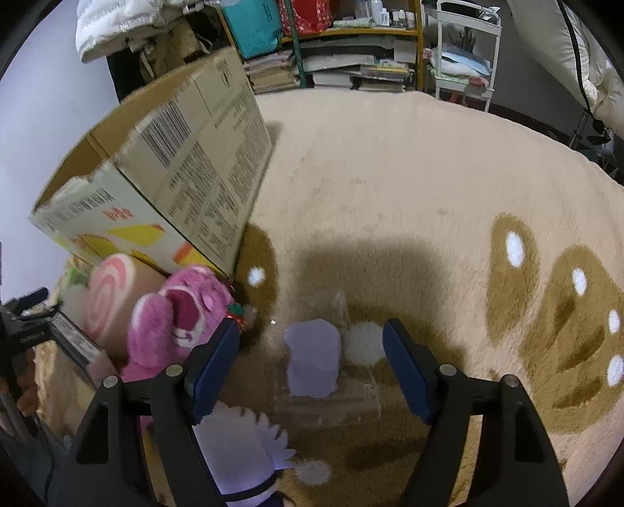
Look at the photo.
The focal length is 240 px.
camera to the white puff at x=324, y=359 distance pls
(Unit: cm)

Looks like 12.0 cm.

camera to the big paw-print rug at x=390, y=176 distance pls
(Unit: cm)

Looks like 17.8 cm.

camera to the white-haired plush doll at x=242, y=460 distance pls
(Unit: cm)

Looks like 8.1 cm.

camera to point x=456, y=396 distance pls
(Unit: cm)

Looks like 5.4 cm.

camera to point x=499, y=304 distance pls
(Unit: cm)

Looks like 11.5 cm.

